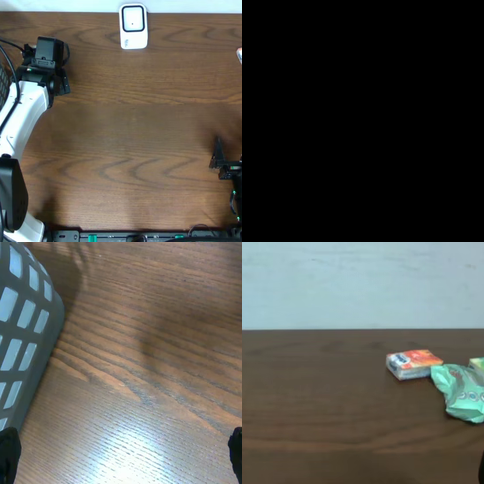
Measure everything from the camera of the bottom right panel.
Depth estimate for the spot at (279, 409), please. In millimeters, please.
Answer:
374 millimeters.
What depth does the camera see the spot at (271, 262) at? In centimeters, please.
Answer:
53.2 centimeters.
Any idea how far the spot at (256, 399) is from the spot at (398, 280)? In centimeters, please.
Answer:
36.1 centimeters.
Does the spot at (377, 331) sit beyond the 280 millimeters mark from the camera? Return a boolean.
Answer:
True
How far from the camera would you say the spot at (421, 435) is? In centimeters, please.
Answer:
35.1 centimeters.
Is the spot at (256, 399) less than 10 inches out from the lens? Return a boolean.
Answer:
False
